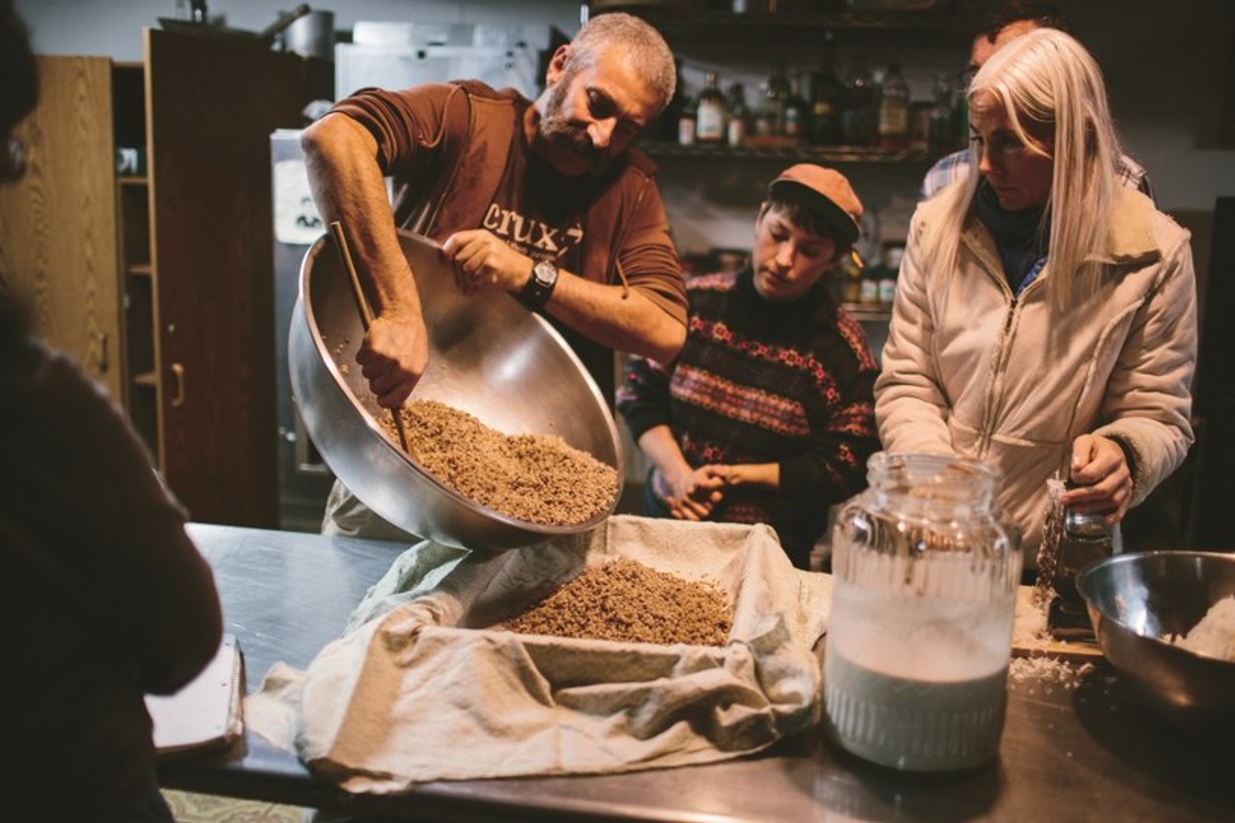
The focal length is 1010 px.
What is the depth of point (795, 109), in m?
3.555
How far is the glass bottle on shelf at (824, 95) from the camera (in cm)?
355.5
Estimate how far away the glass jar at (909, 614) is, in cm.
97.1
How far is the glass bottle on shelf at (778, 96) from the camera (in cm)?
362.9
